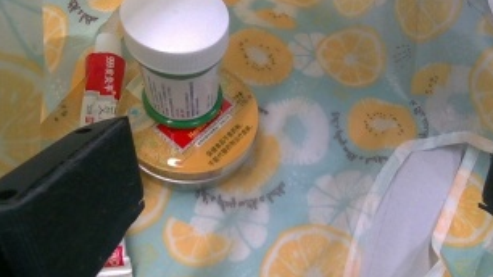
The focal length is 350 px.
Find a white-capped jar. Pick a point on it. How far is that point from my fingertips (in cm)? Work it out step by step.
Where the fingertips would meet: pixel (303, 147), depth ≈ 10.8 cm
White-capped jar: pixel (173, 13), depth ≈ 13.4 cm
Forward = object depth − fingertip depth = 13.4 − 10.8 = 2.6 cm
Right of the fingertips ≈ -4.9 cm
Down from the fingertips ≈ -5.3 cm
Straight-line distance = √(forward² + right² + down²) = √(2.6² + (-4.9)² + (-5.3)²) = 7.7 cm
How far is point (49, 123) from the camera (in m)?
0.179
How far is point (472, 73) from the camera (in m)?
0.201
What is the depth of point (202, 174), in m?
0.166
